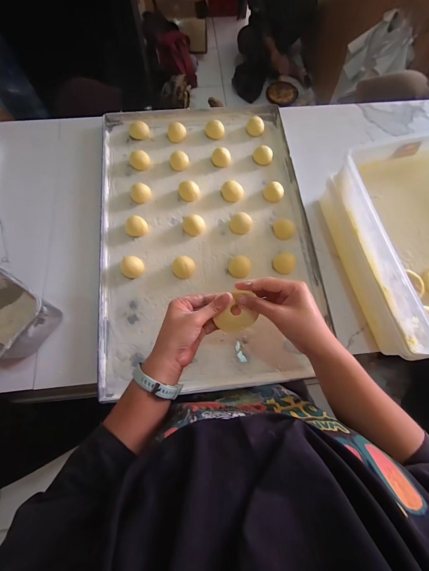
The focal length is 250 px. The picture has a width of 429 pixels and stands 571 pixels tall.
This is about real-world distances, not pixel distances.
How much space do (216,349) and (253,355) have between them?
0.068m

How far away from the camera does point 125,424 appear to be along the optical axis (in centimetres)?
29.8

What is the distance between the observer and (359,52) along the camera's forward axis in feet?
3.662

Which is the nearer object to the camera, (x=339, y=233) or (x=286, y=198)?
(x=339, y=233)

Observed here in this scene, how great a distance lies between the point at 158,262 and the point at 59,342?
22.4cm

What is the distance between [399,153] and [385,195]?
0.077m

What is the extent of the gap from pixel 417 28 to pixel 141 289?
1.418m

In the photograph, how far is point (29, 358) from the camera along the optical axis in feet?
1.413

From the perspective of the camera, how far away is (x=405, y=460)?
0.274 meters

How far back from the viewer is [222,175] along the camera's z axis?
557 mm

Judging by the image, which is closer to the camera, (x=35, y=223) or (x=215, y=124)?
(x=35, y=223)

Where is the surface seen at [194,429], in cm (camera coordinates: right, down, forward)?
(-1.9, 13.4, 23.5)

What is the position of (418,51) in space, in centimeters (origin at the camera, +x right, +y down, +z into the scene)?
(76.2, -87.4, 94.4)

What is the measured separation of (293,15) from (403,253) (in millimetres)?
2053

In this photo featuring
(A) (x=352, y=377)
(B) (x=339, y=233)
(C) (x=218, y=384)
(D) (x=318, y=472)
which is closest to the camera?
(D) (x=318, y=472)

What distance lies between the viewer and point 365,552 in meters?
0.148

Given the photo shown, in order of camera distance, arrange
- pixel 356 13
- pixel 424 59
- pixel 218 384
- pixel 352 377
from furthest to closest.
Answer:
pixel 356 13 > pixel 424 59 > pixel 218 384 > pixel 352 377

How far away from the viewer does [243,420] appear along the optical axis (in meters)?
0.250

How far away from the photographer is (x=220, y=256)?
1.657ft

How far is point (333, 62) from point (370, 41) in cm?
57.6

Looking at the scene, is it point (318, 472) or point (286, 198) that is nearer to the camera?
point (318, 472)

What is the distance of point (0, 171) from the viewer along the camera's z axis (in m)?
0.536

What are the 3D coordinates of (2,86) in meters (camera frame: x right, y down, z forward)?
(-1.047, -0.982, 1.249)
